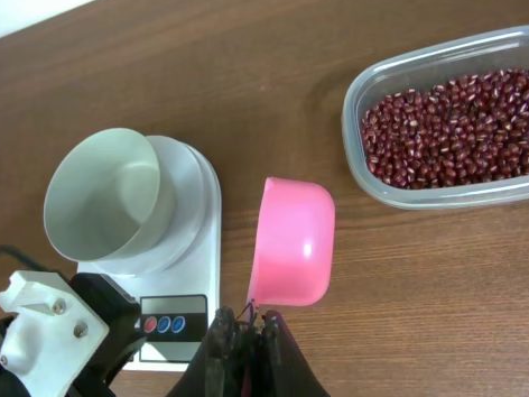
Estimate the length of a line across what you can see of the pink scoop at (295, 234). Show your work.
Real span ≈ 3.5 cm
Opposite edges: (286, 304), (302, 182)
Span in pixels = √((302 − 286)² + (304 − 182)²) = 123 px
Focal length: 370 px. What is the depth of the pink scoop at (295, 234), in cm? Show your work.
Distance from the camera = focal length × real span ÷ span in pixels = 370 × 3.5 ÷ 123 = 10.5 cm
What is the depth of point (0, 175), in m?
0.49
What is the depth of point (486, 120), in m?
0.26
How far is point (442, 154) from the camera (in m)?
0.27
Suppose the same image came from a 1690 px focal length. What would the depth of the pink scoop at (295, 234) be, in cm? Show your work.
Distance from the camera = focal length × real span ÷ span in pixels = 1690 × 3.5 ÷ 123 = 48.1 cm
